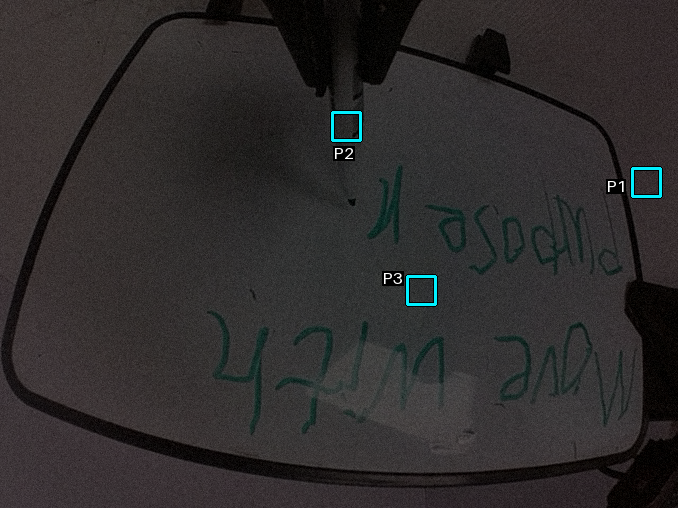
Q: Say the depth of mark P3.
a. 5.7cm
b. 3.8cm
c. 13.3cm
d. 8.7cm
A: c
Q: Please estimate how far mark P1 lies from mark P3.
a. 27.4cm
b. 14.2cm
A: a
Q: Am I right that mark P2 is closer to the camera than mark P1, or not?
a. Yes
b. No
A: a
